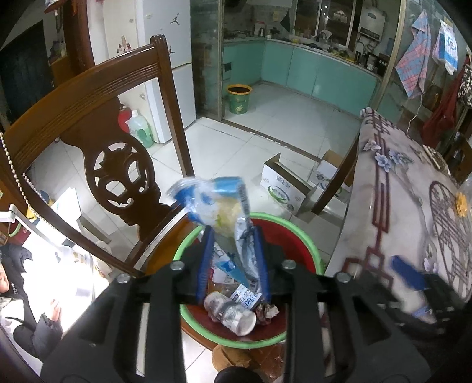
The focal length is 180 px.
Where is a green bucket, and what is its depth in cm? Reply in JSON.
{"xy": [239, 98], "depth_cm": 168.9}
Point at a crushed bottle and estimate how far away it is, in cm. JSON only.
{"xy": [233, 315], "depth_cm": 25.2}
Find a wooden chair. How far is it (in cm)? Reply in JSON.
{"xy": [112, 153], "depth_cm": 30.3}
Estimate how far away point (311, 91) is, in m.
2.215
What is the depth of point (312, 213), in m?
1.102
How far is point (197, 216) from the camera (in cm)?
12.4
